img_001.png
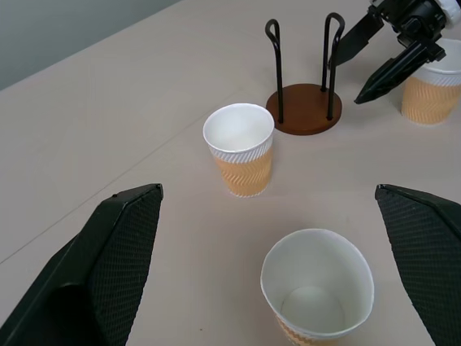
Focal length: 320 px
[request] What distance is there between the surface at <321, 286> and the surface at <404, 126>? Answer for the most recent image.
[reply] around 24.5 cm
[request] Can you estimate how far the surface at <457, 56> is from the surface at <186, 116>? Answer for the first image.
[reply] around 35.2 cm
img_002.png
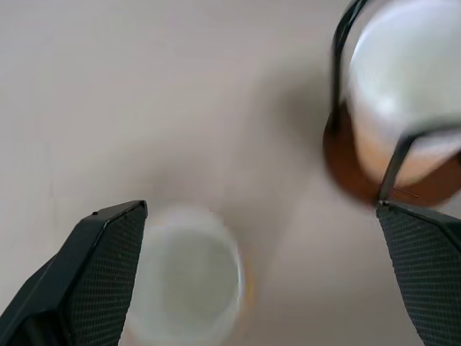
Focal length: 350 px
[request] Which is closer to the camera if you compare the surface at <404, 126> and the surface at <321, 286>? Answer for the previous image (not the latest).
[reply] the surface at <321, 286>
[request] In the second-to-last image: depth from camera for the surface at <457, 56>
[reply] around 35.9 cm
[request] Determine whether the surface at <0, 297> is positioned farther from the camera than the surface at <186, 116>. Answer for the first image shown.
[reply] no
